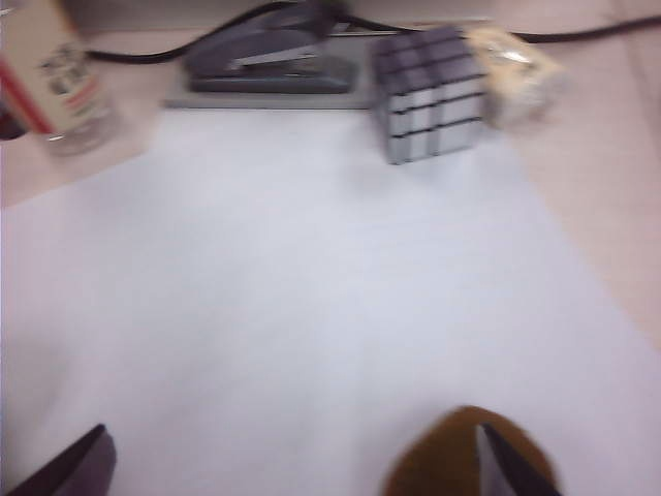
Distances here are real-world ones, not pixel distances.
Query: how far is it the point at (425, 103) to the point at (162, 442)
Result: Roughly 234 mm
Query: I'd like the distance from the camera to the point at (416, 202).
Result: Roughly 299 mm
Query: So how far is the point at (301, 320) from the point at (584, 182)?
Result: Roughly 194 mm
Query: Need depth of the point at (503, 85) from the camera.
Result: Roughly 310 mm
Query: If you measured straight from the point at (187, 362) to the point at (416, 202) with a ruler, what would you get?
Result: Roughly 166 mm
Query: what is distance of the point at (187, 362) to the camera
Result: Roughly 255 mm
